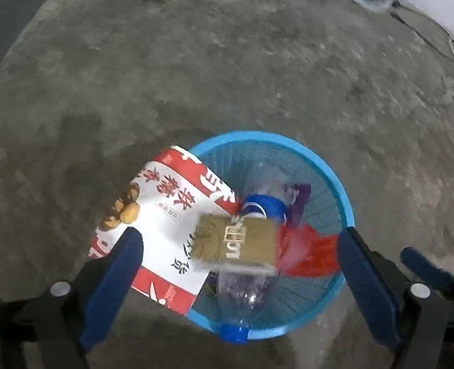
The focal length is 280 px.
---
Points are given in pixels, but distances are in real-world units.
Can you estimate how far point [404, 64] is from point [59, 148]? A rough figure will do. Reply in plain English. In the real scene, point [59, 148] and point [404, 64] are separated by 97 cm, point to point.
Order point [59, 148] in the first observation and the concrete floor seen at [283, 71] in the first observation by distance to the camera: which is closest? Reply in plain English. Of point [59, 148] in the first observation and the concrete floor seen at [283, 71] in the first observation, nearest the camera position is point [59, 148] in the first observation.
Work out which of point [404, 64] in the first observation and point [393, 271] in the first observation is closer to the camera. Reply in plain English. Looking at point [404, 64] in the first observation and point [393, 271] in the first observation, the camera sits closer to point [393, 271] in the first observation.
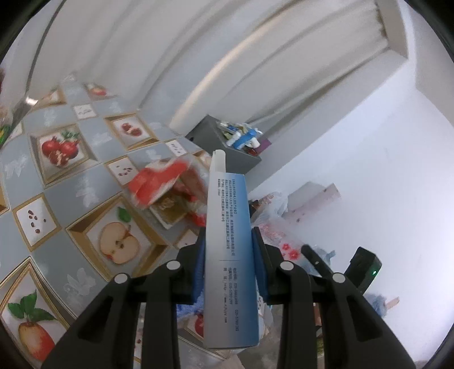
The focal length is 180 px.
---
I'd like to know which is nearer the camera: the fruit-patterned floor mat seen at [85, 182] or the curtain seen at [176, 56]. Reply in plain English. Of the fruit-patterned floor mat seen at [85, 182] and the curtain seen at [176, 56], the one in front from the camera's view is the fruit-patterned floor mat.
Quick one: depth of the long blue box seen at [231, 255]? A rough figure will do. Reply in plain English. In this image, the depth of the long blue box seen at [231, 255] is roughly 10 cm.
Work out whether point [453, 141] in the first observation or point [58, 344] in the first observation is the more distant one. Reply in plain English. In terms of distance to the camera, between point [453, 141] in the first observation and point [58, 344] in the first observation the larger belongs to point [453, 141] in the first observation.
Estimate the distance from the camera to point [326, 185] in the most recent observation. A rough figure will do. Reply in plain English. The camera sees point [326, 185] in the most recent observation at a depth of 161 cm.
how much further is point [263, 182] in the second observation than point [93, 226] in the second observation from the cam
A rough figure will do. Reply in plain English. From the camera, point [263, 182] in the second observation is more distant than point [93, 226] in the second observation by 134 cm.
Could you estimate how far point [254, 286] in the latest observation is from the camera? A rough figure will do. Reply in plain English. The range from the camera to point [254, 286] in the latest observation is 9 cm.
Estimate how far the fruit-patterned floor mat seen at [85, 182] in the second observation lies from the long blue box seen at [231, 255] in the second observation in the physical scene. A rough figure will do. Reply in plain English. distance from the long blue box seen at [231, 255] in the second observation to the fruit-patterned floor mat seen at [85, 182] in the second observation is roughly 29 cm
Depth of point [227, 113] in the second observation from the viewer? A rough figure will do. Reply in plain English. The distance between the lens and point [227, 113] in the second observation is 128 cm.
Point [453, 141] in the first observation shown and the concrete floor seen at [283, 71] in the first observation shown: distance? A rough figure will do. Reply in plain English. A straight line from point [453, 141] in the first observation shown to the concrete floor seen at [283, 71] in the first observation shown would be 56 cm long.
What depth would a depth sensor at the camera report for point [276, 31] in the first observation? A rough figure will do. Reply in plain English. The distance from the camera to point [276, 31] in the first observation is 67 cm.
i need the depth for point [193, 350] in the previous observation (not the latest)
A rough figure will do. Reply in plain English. The camera is separated from point [193, 350] in the previous observation (not the latest) by 45 cm.
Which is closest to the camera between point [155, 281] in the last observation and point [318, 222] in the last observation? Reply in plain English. Between point [155, 281] in the last observation and point [318, 222] in the last observation, the lens is nearest to point [155, 281] in the last observation.
